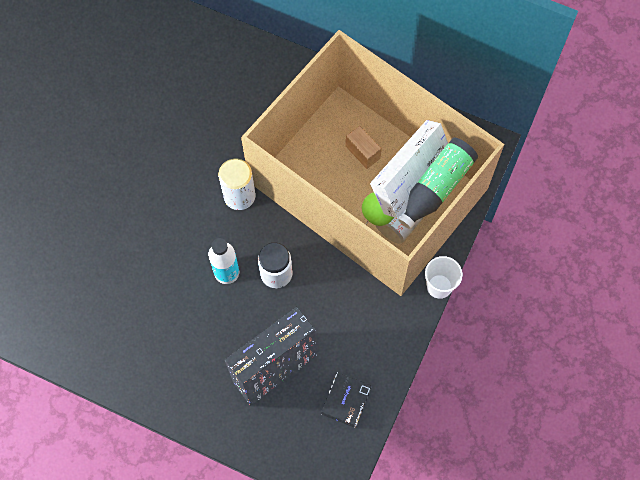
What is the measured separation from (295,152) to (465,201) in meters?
0.399

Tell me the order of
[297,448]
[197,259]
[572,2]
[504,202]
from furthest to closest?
1. [572,2]
2. [504,202]
3. [197,259]
4. [297,448]

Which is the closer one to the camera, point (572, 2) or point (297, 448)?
point (297, 448)

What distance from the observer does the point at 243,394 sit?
2.038 meters

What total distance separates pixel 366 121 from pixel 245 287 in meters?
0.447

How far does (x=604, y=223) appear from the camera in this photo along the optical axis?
2.980 m

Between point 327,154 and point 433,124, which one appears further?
point 327,154

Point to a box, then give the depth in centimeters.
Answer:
(408, 168), 202.5 centimeters

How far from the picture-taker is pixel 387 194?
200.0cm

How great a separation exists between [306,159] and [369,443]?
1.997 ft

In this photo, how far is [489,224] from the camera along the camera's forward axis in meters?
2.981

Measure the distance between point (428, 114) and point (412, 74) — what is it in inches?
13.29

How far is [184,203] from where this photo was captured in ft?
7.273

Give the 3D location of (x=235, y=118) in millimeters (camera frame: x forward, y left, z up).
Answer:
(2283, 181, 261)

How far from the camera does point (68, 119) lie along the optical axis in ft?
7.495

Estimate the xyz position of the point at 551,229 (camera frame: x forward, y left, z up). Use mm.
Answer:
(2975, -648, 29)

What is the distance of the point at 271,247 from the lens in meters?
2.066

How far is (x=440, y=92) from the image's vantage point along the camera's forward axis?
244.7cm
